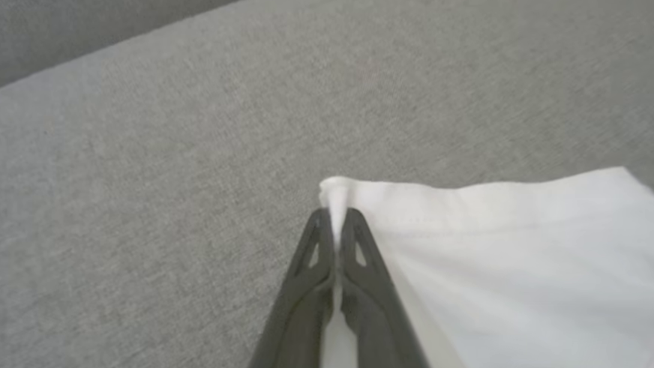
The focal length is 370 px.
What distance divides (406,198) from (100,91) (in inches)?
5.41

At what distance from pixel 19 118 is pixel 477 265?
0.627 ft

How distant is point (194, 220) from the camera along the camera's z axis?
126mm

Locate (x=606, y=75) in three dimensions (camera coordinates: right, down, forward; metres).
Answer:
(0.128, -0.050, 0.162)

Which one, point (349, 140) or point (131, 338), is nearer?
point (131, 338)

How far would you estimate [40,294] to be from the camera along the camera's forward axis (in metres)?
0.115

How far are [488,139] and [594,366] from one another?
84mm

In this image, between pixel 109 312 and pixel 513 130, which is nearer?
pixel 109 312

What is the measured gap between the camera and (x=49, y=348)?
108 millimetres

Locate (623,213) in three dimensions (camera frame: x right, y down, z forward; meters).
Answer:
(0.103, 0.010, 0.122)

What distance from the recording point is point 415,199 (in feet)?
0.421

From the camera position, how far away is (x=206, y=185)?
132mm

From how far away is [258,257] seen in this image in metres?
0.121

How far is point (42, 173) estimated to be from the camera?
0.136 metres

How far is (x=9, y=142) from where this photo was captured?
146 mm

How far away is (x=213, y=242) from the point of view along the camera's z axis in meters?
0.123

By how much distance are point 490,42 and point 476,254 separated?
0.107m

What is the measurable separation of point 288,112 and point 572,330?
0.402ft

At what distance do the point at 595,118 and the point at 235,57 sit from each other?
158 millimetres

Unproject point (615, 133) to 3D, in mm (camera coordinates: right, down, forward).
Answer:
(120, -21, 147)
